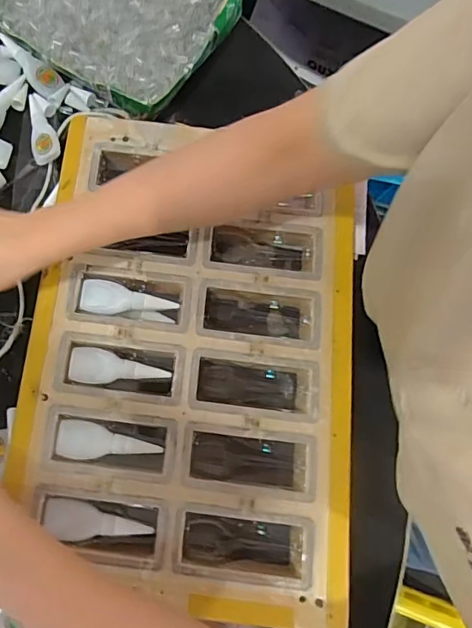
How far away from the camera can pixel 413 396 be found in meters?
0.292

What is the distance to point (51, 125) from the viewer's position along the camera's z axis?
1.497 ft

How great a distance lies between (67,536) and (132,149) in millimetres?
338

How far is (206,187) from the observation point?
0.348 metres

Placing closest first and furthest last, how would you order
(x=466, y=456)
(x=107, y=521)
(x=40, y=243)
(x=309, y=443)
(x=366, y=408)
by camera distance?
(x=466, y=456) < (x=40, y=243) < (x=107, y=521) < (x=309, y=443) < (x=366, y=408)

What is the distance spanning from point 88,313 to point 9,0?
0.358 metres

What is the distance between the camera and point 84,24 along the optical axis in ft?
1.617

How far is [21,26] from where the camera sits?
1.495 ft

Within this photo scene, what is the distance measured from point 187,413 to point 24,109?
1.155 ft

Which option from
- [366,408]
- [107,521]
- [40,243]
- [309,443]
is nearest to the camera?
[40,243]

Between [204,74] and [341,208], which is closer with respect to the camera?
[341,208]

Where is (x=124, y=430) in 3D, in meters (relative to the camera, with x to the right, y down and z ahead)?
(-0.097, 0.096, 0.390)

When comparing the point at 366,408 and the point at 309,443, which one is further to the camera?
the point at 366,408

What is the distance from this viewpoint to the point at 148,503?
0.375 meters

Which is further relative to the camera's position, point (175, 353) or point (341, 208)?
point (341, 208)

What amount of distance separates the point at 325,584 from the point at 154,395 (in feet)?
0.628

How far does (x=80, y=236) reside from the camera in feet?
1.112

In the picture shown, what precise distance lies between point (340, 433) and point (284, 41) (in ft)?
2.189

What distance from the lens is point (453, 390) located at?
0.259 metres

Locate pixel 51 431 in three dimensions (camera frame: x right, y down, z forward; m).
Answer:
(-0.153, 0.095, 0.371)

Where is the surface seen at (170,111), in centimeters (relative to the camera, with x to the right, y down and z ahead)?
(-7.7, -21.7, 50.0)

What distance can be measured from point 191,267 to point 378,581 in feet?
1.005

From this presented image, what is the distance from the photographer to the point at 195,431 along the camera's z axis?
394mm
